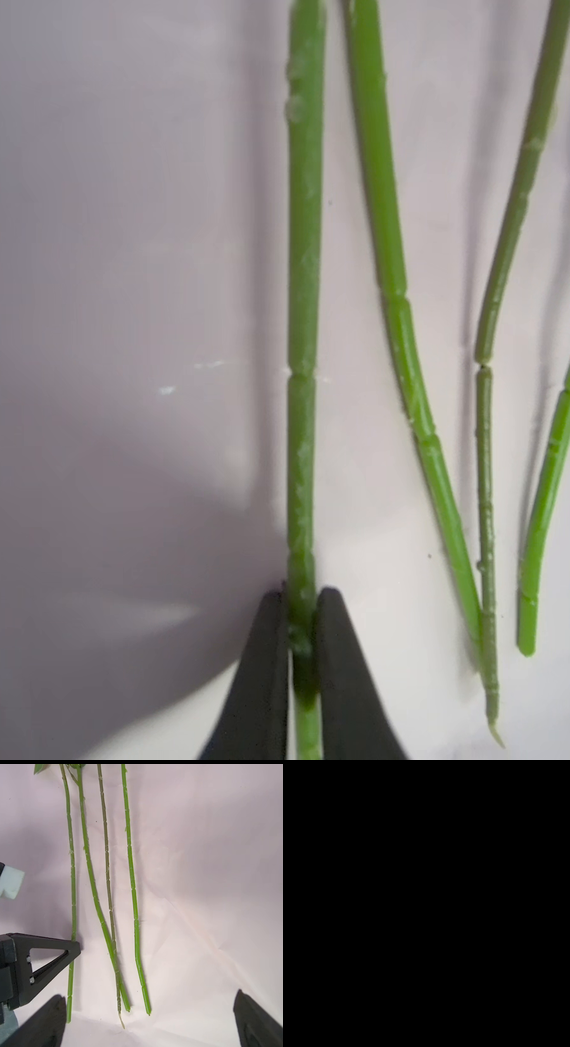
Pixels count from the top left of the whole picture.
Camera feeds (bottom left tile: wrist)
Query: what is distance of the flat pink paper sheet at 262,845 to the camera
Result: 21.0 centimeters
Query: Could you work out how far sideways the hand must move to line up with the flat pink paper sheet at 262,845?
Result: right: 12.2 centimeters
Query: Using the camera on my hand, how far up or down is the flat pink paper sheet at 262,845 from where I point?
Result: up: 3.5 centimeters
